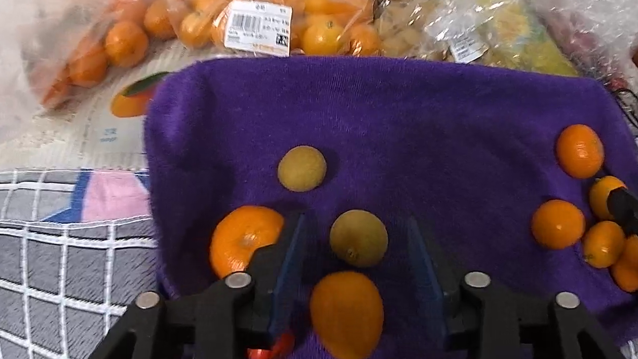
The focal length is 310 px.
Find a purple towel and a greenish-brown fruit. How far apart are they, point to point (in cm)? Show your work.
Purple towel: at (413, 114), depth ~ 20.4 cm
Greenish-brown fruit: at (359, 237), depth ~ 13.9 cm
Difference in the image plane ~ 7.2 cm
Depth difference = 20.4 - 13.9 = 6.5 cm
Straight-line distance = sqrt(difference in the image plane**2 + depth difference**2) = sqrt(7.2**2 + 6.5**2) = 9.7 cm
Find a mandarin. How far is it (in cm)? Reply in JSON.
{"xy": [246, 239], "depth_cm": 12.2}
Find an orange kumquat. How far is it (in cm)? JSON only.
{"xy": [346, 316], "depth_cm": 11.3}
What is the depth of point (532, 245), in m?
0.17
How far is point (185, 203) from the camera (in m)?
0.13
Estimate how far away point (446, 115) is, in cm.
20.9
